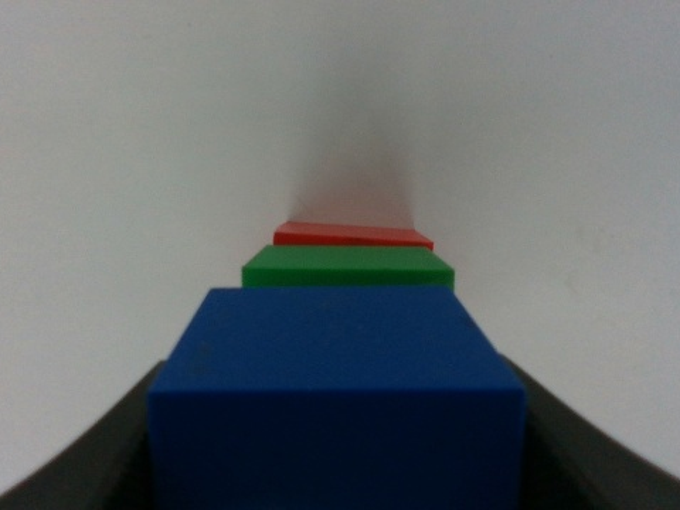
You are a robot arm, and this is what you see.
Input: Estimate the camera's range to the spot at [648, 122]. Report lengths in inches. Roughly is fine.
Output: 10 inches.
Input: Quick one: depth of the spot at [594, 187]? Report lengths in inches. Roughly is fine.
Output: 10 inches.
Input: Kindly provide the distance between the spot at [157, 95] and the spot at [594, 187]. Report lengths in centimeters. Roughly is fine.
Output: 17 centimeters.
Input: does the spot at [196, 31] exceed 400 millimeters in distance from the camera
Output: No.
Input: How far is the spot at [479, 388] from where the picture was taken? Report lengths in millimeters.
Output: 96 millimeters.
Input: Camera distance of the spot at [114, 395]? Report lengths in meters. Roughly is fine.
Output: 0.25 meters.
